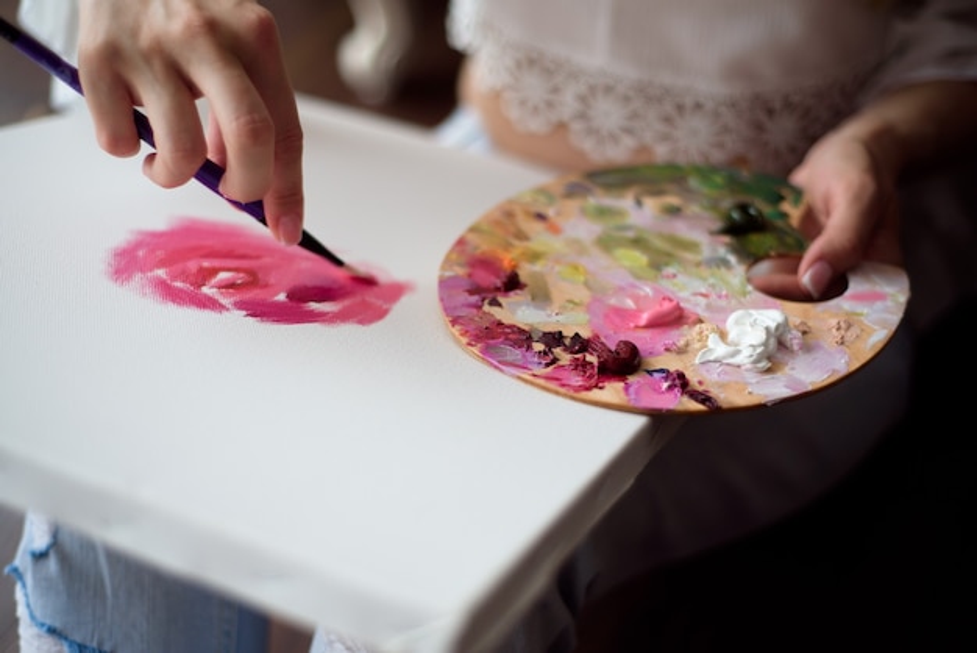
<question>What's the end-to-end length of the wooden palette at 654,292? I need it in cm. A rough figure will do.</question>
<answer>27</answer>
